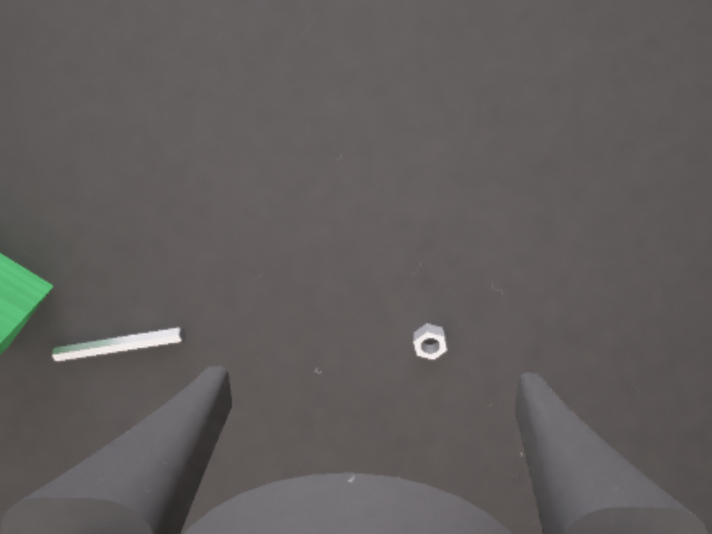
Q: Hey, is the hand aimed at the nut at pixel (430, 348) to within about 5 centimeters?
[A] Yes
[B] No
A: B
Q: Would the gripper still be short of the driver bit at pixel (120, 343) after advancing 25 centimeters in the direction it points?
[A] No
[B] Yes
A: A
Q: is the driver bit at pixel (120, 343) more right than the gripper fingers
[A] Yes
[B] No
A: B
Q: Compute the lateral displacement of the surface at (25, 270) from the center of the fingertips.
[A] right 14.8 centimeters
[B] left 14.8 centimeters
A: B
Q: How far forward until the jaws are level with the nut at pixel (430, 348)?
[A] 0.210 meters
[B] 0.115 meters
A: B
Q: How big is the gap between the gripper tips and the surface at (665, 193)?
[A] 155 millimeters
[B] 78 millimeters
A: A
